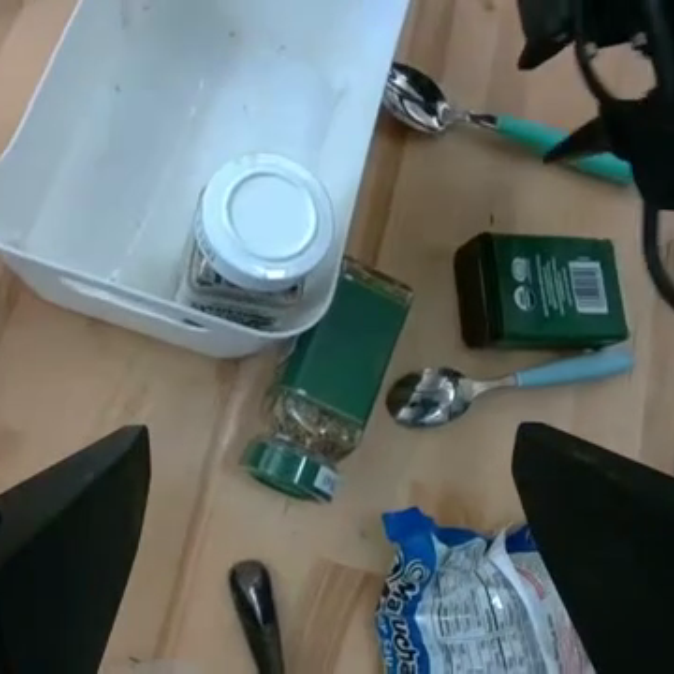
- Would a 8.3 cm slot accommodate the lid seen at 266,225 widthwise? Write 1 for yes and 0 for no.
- 1
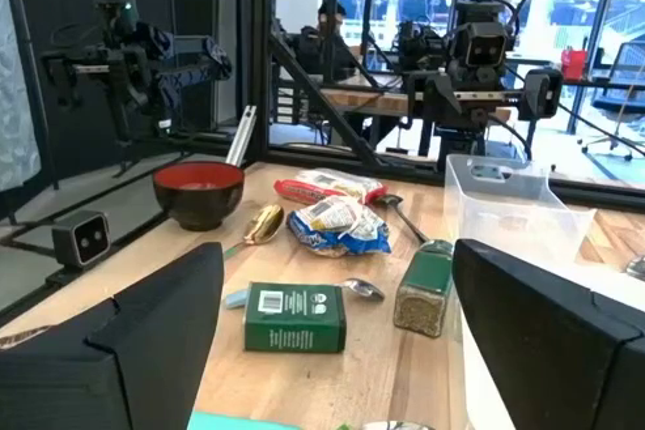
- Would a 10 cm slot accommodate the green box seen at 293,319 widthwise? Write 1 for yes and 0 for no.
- 1
